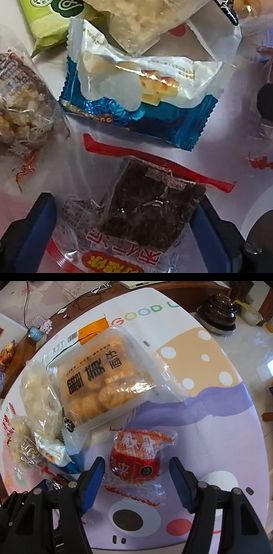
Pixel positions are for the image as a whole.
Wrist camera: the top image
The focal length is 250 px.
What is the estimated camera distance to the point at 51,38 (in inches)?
4.38

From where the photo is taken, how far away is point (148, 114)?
4.14 inches

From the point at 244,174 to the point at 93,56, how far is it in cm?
10.4

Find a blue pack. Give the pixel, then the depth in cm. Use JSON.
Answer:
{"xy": [141, 88], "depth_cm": 9.8}

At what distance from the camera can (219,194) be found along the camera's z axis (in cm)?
12.9

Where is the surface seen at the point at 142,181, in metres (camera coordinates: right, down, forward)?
(0.003, 0.019, 0.101)

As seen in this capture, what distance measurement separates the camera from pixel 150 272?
0.353ft

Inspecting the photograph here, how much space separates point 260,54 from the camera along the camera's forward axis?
0.461 ft

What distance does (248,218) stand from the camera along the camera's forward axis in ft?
0.426

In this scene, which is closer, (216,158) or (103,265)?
(103,265)

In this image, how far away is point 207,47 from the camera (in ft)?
0.344

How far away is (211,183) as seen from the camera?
0.129 meters

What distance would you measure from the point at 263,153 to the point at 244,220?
4.2cm

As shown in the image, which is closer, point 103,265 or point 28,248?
point 28,248

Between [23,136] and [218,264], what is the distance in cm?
9.5

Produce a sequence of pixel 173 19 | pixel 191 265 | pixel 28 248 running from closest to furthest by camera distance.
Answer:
pixel 28 248 → pixel 173 19 → pixel 191 265

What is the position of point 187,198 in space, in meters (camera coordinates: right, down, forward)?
(0.022, 0.026, 0.101)

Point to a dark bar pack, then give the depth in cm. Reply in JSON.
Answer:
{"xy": [144, 212], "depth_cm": 10.2}

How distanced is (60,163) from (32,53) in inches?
2.37
